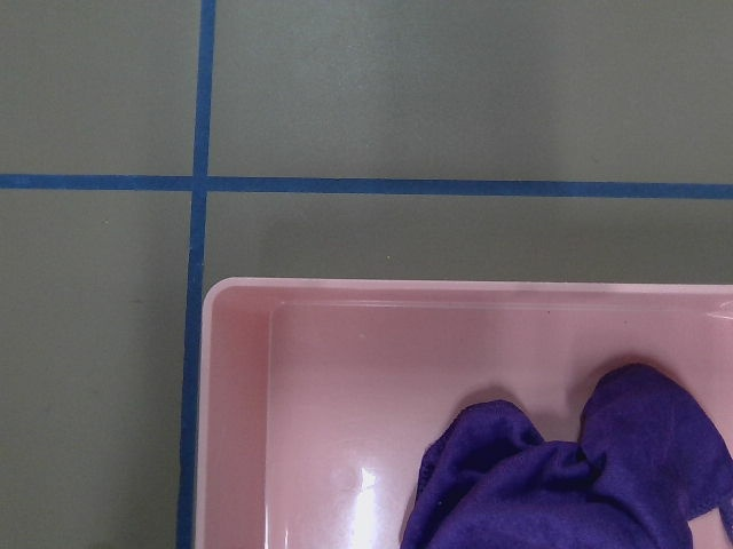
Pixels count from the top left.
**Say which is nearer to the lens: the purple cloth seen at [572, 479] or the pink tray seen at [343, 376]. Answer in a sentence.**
When the purple cloth seen at [572, 479] and the pink tray seen at [343, 376] are compared by distance to the camera, the closer is the purple cloth.

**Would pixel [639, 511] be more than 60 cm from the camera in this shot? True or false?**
false

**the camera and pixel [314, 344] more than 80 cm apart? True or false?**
false

